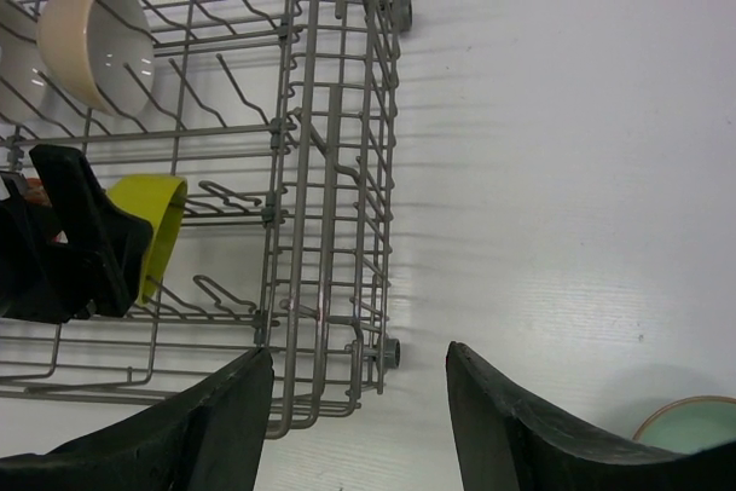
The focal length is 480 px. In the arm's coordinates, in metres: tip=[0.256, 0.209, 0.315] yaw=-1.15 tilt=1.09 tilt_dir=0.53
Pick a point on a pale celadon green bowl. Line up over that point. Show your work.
Pale celadon green bowl: at (689, 426)
Spot straight below the gripper: (440, 378)
Offset right in the image ≈ 0.197 m
Offset up in the image ≈ -0.042 m
Image right, in the arm's axes = (cos(yaw), sin(yaw)) = (cos(-1.15), sin(-1.15)) = (0.408, -0.913)
Image up, in the arm's axes = (-sin(yaw), cos(yaw)) = (0.913, 0.408)
Move = offset right × image right + offset up × image up = 0.197 × (0.408, -0.913) + (-0.042) × (0.913, 0.408) = (0.042, -0.197) m
Goal = tip + move = (0.256, 0.209) + (0.042, -0.197) = (0.298, 0.012) m
Distance to move = √(0.042² + (-0.197)²) = 0.201 m
Lined up already (within 0.02 m)? 0.201 ≥ 0.02, so no
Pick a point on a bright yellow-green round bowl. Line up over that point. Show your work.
Bright yellow-green round bowl: at (154, 198)
Spot straight below the gripper: (440, 378)
Offset right in the image ≈ -0.196 m
Offset up in the image ≈ 0.133 m
Image right, in the arm's axes = (cos(yaw), sin(yaw)) = (cos(-1.15), sin(-1.15)) = (0.408, -0.913)
Image up, in the arm's axes = (-sin(yaw), cos(yaw)) = (0.913, 0.408)
Move = offset right × image right + offset up × image up = -0.196 × (0.408, -0.913) + 0.133 × (0.913, 0.408) = (0.041, 0.233) m
Goal = tip + move = (0.256, 0.209) + (0.041, 0.233) = (0.297, 0.442) m
Distance to move = √(0.041² + 0.233²) = 0.237 m
Lined up already (within 0.02 m)? 0.237 ≥ 0.02, so no
